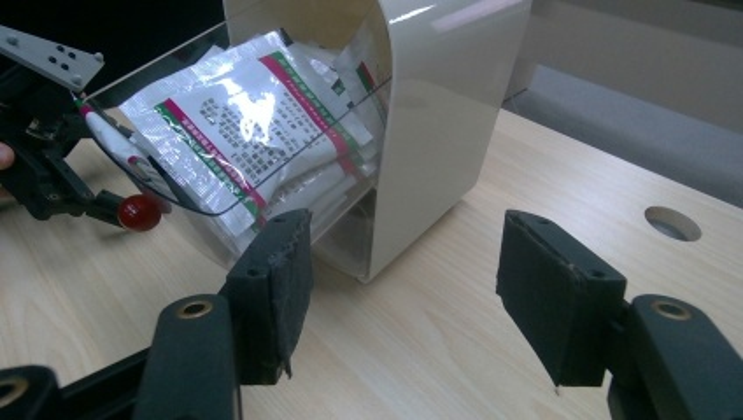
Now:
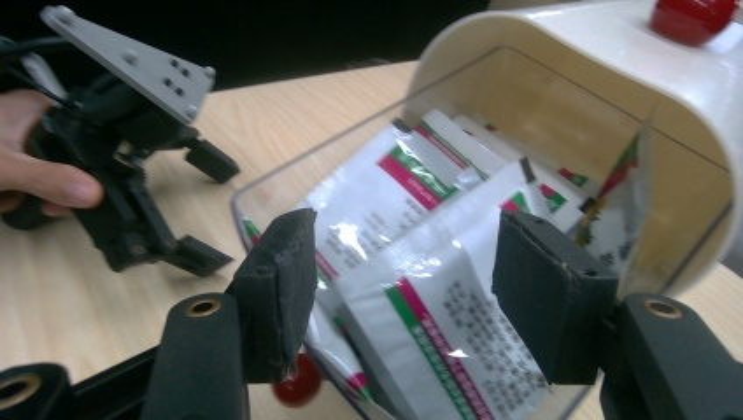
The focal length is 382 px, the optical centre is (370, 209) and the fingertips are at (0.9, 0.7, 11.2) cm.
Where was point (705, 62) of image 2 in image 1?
out of view
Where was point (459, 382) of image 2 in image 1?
[213, 156]
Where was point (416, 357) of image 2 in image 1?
[179, 144]
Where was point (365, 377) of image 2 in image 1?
[145, 161]
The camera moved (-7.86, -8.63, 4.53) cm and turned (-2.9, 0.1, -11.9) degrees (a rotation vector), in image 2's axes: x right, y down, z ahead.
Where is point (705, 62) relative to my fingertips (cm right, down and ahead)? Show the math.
Same point in image 1: out of view, so can't triangulate
Depth ≈ 13.0 cm
Right of the camera = (x − centre x) × depth ÷ focal length = (705 − 370) × 13.0 ÷ 382 = 11.4 cm
Down from the camera = (y − centre y) × depth ÷ focal length = (62 − 209) × 13.0 ÷ 382 = -5.0 cm
From the fingertips = (right, down, depth) − fingertips = (11.4, -5.0, 13.0) − (0.9, 0.7, 11.2) = (10.5, -5.7, 1.8) cm
Between the fingers? no
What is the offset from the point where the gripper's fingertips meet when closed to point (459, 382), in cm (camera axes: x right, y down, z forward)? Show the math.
Same point in image 1: (213, 156)
Lens distortion: small
Corrected for the turn = (213, 156) rotated by (2.9, -0.1, 11.9) degrees = (227, 104)
Parallax in y = 104 − 382 = -278 px
Pixels from centre = 104 − 209 = -105 px
Depth = (focal length × move down − pixels from centre × move ahead) ÷ parallax = (382 × (-8.63) − (-105) × 4.53) ÷ (-278) = (-3296.66 − (-475.65)) ÷ (-278) = -2821.01 ÷ (-278) = 10.1 cm
Right of the camera = (x − centre x) × depth ÷ focal length = (459 − 370) × 10.1 ÷ 382 = 2.4 cm
Down from the camera = (y − centre y) × depth ÷ focal length = (382 − 209) × 10.1 ÷ 382 = 4.6 cm
From the fingertips = (right, down, depth) − fingertips = (2.4, 4.6, 10.1) − (0.9, 0.7, 11.2) = (1.5, 3.9, -1.1) cm
Between the fingers? no
